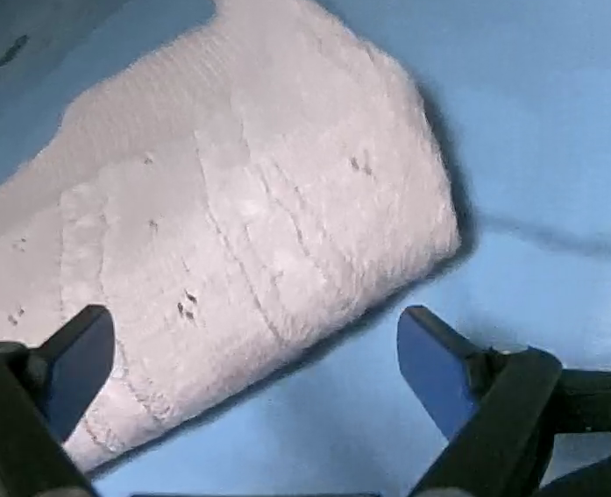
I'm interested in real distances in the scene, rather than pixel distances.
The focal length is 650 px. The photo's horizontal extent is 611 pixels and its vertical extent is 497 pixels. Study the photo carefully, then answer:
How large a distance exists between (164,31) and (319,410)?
28.8 cm

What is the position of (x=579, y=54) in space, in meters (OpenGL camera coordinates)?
(0.098, 0.066, -0.209)

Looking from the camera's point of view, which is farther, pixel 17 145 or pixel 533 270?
pixel 17 145

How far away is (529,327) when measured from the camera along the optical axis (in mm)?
165

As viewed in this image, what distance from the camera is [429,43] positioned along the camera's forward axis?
10.01 inches

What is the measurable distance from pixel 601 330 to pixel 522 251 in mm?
36

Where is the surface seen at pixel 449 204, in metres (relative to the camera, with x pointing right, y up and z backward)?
(0.043, 0.012, -0.190)

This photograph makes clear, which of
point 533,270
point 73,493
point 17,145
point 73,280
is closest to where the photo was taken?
point 73,493

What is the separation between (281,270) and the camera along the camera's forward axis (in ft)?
0.665

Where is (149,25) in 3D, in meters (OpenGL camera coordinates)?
(-0.103, 0.146, -0.404)

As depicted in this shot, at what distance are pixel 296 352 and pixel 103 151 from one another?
18.3 centimetres

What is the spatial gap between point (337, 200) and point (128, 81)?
20.3 centimetres

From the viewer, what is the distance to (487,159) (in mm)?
205

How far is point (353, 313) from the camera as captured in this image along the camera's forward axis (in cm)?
19.3

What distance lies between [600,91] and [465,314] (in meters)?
0.089

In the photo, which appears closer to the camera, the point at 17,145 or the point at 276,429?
the point at 276,429

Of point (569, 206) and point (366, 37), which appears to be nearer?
point (569, 206)

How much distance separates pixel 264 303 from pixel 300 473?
0.179ft

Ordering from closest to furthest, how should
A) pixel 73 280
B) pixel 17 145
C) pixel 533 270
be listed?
1. pixel 533 270
2. pixel 73 280
3. pixel 17 145

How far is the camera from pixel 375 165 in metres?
0.200

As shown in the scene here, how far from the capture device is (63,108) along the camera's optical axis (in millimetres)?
405

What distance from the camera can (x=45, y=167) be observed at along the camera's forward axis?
0.352 meters

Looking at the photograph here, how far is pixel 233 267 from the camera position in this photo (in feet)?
0.702
